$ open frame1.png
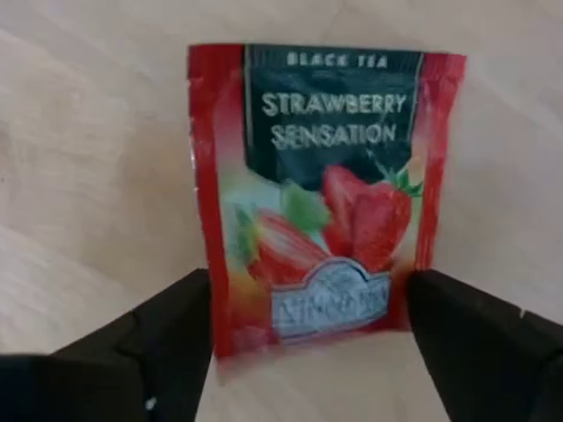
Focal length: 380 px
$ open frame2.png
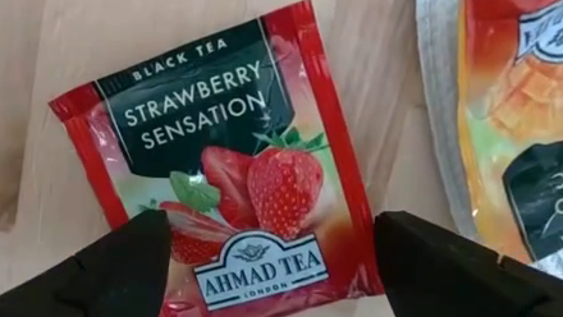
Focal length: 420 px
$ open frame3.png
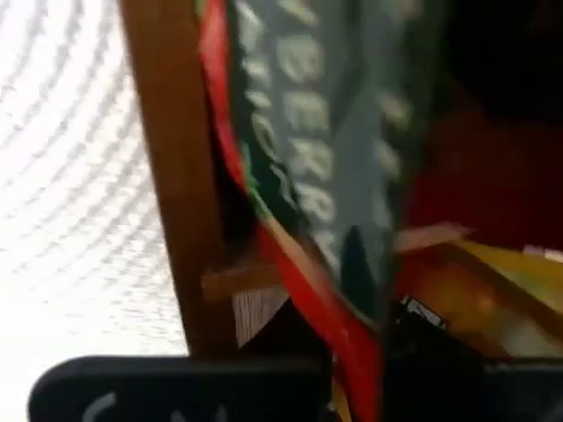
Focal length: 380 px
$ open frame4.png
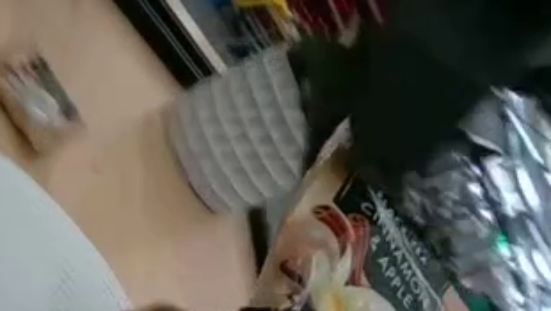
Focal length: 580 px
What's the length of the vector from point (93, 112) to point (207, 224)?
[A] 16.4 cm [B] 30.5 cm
[A] 16.4 cm
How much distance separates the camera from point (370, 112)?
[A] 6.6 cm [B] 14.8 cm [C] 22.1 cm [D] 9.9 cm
[B] 14.8 cm
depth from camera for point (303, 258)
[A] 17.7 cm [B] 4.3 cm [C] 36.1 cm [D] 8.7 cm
[A] 17.7 cm
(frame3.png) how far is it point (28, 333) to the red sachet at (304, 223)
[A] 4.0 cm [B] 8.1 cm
[B] 8.1 cm
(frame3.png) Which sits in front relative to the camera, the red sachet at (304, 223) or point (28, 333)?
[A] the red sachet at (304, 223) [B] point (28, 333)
[A] the red sachet at (304, 223)
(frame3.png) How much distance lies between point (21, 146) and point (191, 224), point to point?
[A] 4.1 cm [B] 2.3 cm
[A] 4.1 cm
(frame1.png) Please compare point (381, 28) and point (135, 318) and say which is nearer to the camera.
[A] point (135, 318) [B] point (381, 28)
[A] point (135, 318)
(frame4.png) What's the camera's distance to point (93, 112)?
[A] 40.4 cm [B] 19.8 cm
[A] 40.4 cm
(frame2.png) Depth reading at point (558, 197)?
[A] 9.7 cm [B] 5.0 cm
[A] 9.7 cm
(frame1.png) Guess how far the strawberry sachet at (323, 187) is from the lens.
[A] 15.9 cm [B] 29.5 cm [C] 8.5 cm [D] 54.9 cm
[C] 8.5 cm
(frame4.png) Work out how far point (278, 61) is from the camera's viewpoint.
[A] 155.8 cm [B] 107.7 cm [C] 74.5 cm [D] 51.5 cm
[D] 51.5 cm
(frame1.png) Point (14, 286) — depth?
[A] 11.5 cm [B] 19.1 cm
[A] 11.5 cm
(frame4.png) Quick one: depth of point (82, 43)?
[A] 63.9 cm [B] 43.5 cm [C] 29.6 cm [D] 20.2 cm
[B] 43.5 cm
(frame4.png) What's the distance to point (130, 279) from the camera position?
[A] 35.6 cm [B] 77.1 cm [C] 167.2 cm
[A] 35.6 cm
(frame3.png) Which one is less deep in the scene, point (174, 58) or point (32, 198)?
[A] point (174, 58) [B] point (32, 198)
[A] point (174, 58)
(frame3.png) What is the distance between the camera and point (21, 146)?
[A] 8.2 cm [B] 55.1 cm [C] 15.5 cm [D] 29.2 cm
[A] 8.2 cm
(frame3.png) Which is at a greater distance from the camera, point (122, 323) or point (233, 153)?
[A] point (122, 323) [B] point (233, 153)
[A] point (122, 323)
